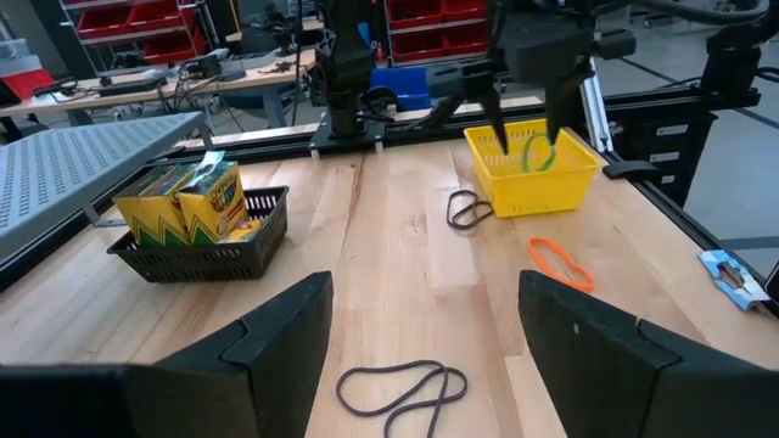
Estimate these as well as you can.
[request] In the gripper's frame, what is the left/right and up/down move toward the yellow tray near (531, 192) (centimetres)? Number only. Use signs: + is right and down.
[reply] (13.1, 5.4)
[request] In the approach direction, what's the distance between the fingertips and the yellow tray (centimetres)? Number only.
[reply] 29.5
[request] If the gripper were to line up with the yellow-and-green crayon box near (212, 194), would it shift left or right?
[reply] left
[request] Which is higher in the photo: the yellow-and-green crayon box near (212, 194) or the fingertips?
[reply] The yellow-and-green crayon box near (212, 194).
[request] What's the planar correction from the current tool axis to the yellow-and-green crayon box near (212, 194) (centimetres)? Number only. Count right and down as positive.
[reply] (-17.9, 4.4)
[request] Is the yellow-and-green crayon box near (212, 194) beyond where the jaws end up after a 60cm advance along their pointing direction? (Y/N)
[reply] N.
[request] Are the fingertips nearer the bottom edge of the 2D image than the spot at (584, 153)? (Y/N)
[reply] Y.
